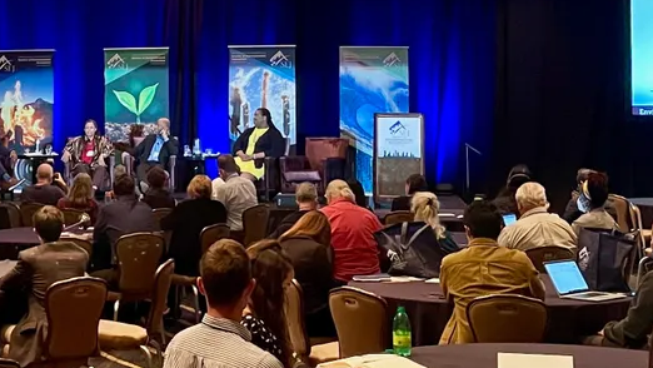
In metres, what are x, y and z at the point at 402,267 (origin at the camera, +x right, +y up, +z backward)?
(0.49, -0.54, -7.67)

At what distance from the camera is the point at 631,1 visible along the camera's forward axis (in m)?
16.1

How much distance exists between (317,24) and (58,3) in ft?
13.2

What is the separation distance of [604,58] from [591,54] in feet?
0.64

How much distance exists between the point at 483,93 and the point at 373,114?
65.2 inches

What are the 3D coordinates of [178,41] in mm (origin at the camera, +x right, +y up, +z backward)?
(-2238, 2143, -17403)

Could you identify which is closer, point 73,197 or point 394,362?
point 394,362

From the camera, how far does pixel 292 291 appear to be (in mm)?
6158

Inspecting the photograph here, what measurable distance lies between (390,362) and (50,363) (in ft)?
7.77

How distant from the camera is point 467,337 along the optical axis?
5867mm

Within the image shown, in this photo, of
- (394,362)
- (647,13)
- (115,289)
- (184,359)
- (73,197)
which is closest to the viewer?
(184,359)

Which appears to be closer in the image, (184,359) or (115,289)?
(184,359)

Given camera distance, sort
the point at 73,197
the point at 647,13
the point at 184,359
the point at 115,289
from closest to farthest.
the point at 184,359 → the point at 115,289 → the point at 73,197 → the point at 647,13

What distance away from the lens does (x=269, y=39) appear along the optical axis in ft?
57.7

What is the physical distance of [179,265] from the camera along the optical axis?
364 inches

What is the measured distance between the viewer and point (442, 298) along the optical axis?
6498mm

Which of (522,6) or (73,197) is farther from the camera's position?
(522,6)

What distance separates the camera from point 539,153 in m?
17.1

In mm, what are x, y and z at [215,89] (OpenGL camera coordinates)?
(-1691, 1440, -17627)

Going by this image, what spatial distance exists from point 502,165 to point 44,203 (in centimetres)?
809

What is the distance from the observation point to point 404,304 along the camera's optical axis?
21.5 ft

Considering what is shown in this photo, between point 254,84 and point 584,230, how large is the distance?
1004 centimetres

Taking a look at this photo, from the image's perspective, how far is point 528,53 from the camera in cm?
1718
